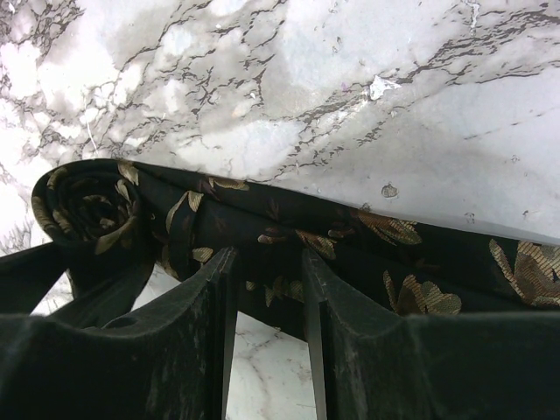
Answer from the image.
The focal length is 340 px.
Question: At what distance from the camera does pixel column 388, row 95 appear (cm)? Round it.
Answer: 12 cm.

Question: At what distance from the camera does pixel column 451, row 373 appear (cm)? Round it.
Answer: 3 cm.

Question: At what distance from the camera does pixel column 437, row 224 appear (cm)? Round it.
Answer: 12 cm.

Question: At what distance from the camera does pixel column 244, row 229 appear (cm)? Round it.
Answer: 16 cm.

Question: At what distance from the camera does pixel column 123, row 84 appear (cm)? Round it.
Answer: 20 cm.

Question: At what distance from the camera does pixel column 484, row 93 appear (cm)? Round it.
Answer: 11 cm.

